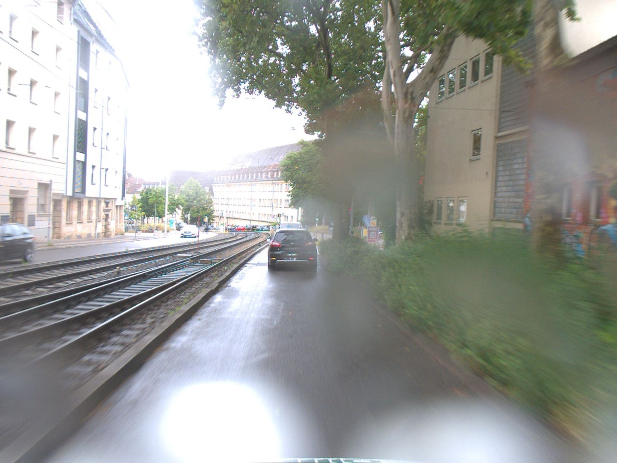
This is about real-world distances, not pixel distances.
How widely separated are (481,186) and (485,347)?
845 inches

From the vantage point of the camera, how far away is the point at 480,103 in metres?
26.8

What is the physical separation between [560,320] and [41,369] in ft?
16.7

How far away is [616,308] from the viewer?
494 centimetres

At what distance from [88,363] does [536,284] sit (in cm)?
495

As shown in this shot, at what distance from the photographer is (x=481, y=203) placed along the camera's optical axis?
2643 centimetres

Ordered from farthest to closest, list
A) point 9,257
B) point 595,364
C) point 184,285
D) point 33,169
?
1. point 33,169
2. point 9,257
3. point 184,285
4. point 595,364

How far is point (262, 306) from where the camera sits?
1222cm

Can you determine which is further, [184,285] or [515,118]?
[515,118]

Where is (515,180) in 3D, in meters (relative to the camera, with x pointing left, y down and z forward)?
(-7.83, -1.83, 23.70)

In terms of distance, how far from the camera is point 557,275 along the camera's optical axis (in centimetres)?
621

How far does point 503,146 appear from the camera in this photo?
24914 millimetres

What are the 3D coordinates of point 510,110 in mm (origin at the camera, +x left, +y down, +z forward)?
(-7868, -4489, 24364)

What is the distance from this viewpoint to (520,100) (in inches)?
927

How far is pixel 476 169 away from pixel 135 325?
66.1ft

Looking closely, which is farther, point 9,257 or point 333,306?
point 9,257

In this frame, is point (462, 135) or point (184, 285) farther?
point (462, 135)

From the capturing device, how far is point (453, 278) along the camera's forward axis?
7.92 m

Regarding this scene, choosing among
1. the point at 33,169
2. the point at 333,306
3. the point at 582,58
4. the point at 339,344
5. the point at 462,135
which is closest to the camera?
the point at 582,58

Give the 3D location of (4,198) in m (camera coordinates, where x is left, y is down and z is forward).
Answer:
(17.45, -1.82, 35.46)

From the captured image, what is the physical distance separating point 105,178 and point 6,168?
19.7m

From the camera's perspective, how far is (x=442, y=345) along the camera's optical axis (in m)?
7.83

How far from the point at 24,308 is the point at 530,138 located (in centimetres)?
1344
